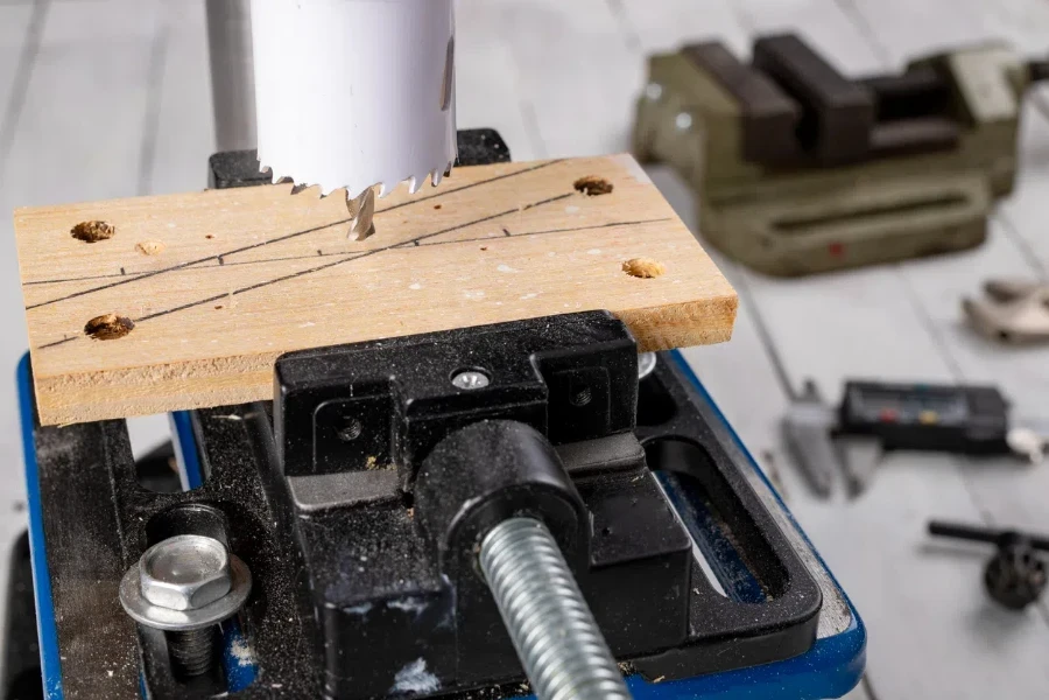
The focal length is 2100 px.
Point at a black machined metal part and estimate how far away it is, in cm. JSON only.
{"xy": [428, 401], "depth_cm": 38.2}
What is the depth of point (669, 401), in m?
0.48
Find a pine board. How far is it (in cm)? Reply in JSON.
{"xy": [342, 285], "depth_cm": 42.3}
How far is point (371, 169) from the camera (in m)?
0.40
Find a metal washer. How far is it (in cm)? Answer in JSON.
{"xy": [185, 616], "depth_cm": 40.0}
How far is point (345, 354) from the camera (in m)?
0.40
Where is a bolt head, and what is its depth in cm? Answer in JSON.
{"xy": [185, 572], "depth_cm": 41.1}
